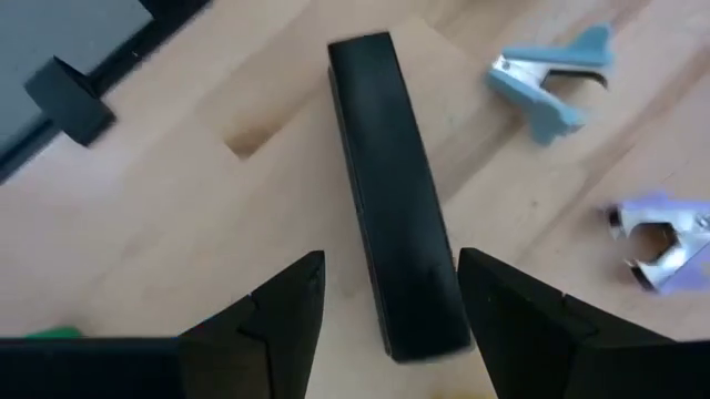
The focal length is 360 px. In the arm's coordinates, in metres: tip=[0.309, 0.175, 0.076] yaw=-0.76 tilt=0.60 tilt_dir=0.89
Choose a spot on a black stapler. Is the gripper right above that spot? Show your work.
Black stapler: at (395, 194)
Spot straight below the gripper: (389, 266)
Offset right in the picture: about 0.003 m
Offset up in the picture: about 0.028 m
Picture right, in the arm's axes = (cos(yaw), sin(yaw)) = (cos(-0.76), sin(-0.76)) = (0.725, -0.689)
Picture up, in the arm's axes = (-sin(yaw), cos(yaw)) = (0.689, 0.725)
Move = offset right * picture right + offset up * picture up = 0.003 * (0.725, -0.689) + 0.028 * (0.689, 0.725) = (0.021, 0.018) m
New position = tip + move = (0.309, 0.175) + (0.021, 0.018) = (0.330, 0.193) m
Distance to move = sqrt(0.021^2 + 0.018^2) = 0.028 m
Lined up (within 0.02 m)? 0.028 >= 0.02, so no
